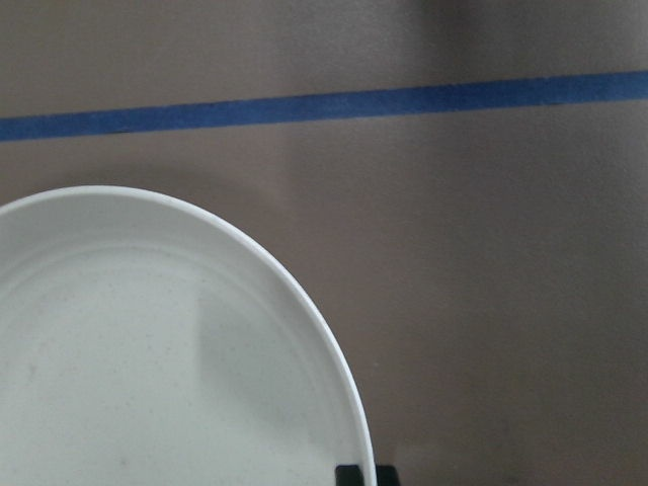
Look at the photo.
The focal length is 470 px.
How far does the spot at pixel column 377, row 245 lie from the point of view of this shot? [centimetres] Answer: About 17.7 centimetres.
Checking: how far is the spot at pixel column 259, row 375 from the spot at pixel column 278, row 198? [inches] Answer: I get 2.7 inches.
